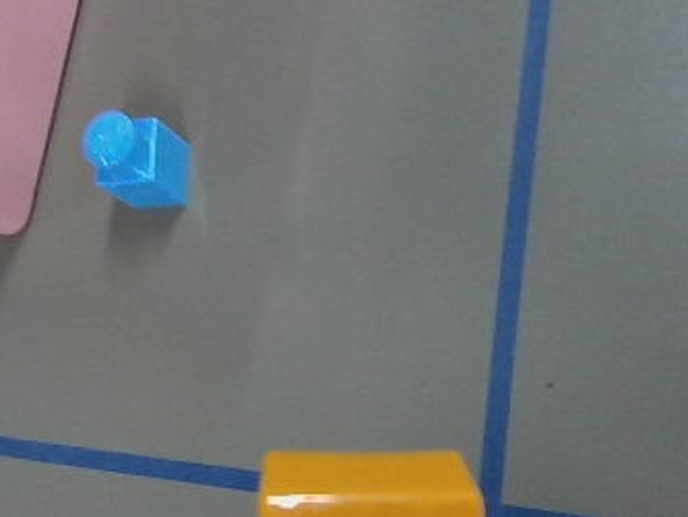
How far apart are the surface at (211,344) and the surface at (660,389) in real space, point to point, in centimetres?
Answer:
20.3 centimetres
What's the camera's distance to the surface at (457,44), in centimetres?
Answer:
45.8 centimetres
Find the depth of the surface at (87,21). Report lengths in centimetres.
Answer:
52.1 centimetres
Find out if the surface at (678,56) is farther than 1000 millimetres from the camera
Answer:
No
